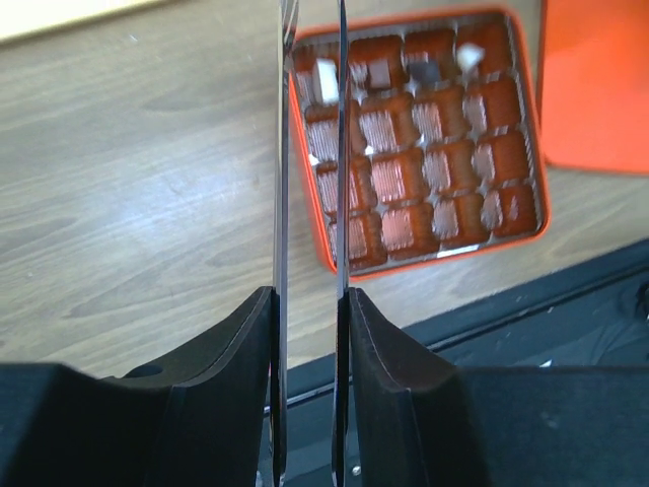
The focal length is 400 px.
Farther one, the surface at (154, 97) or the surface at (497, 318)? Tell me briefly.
The surface at (497, 318) is the more distant one.
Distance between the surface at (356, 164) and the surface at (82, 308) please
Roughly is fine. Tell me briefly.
About 255 millimeters, straight-line.
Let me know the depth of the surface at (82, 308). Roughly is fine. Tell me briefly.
323 millimeters from the camera.
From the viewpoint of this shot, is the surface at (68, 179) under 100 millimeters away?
no
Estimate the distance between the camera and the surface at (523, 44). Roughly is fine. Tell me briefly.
Depth: 298 millimeters.
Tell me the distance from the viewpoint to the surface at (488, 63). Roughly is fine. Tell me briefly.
319 millimeters or so.
